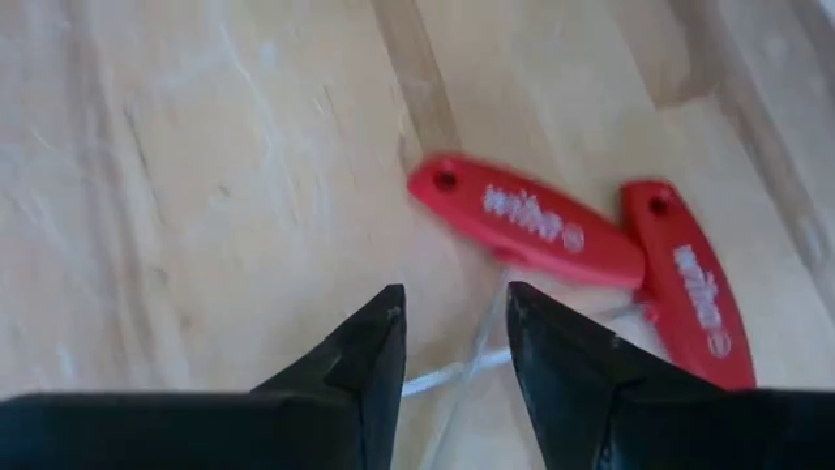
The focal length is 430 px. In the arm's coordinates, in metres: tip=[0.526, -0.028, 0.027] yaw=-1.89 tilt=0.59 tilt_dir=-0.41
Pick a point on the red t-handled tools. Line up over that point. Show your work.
Red t-handled tools: at (529, 222)
Spot straight below the gripper: (443, 310)
Offset right in the image: about 0.024 m
Offset up in the image: about 0.026 m
Image right, in the arm's axes = (cos(yaw), sin(yaw)) = (cos(-1.89), sin(-1.89)) = (-0.314, -0.949)
Image up, in the arm's axes = (-sin(yaw), cos(yaw)) = (0.949, -0.314)
Move = offset right * image right + offset up * image up = 0.024 * (-0.314, -0.949) + 0.026 * (0.949, -0.314) = (0.017, -0.031) m
New position = tip + move = (0.526, -0.028) + (0.017, -0.031) = (0.543, -0.059) m
Distance to move = sqrt(0.017^2 + (-0.031)^2) = 0.035 m
Lined up before the move (within 0.02 m)? 0.035 >= 0.02, so no
